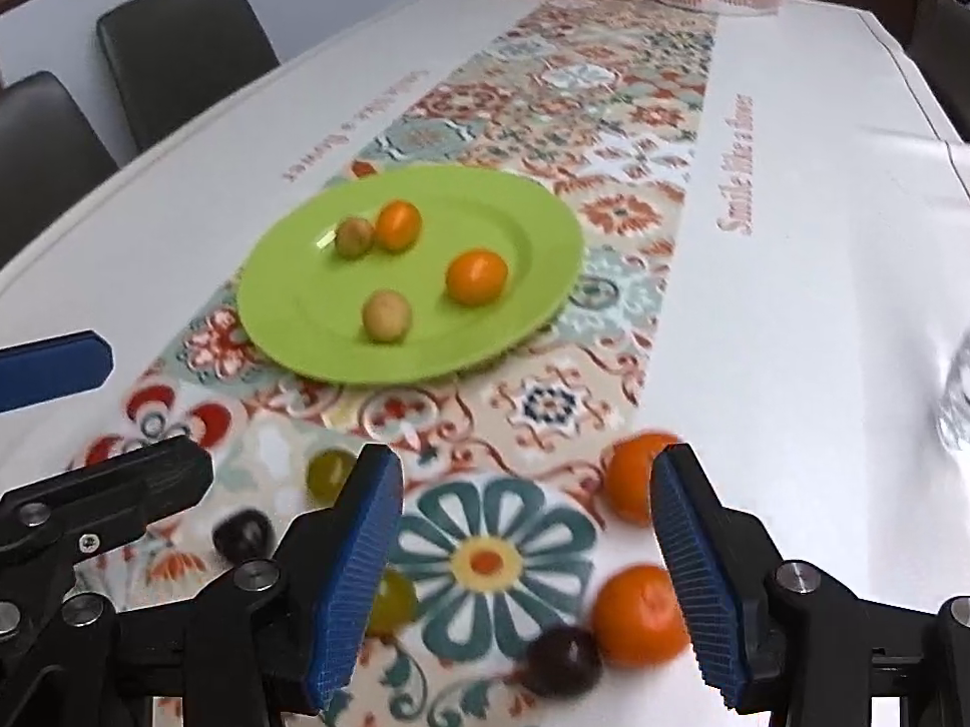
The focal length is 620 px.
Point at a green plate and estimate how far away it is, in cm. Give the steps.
Position in the image: (303, 294)
Edge pixels: (240, 317), (581, 232)
Size in pixels = sqrt((581 - 240)**2 + (317 - 232)**2) = 351 px
Physical size ~ 21.3 cm
Distance = focal length * physical size / size in pixels = 620 * 21.3 / 351 = 37.6 cm
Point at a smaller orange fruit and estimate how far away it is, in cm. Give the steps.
Position in the image: (475, 276)
Edge pixels: (445, 277), (507, 277)
Size in pixels = 507 - 445 = 62 px
Physical size ~ 3.5 cm
Distance = focal length * physical size / size in pixels = 620 * 3.5 / 62 = 35.0 cm
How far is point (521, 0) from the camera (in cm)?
98.0
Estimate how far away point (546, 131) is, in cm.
54.2
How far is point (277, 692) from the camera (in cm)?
6.1
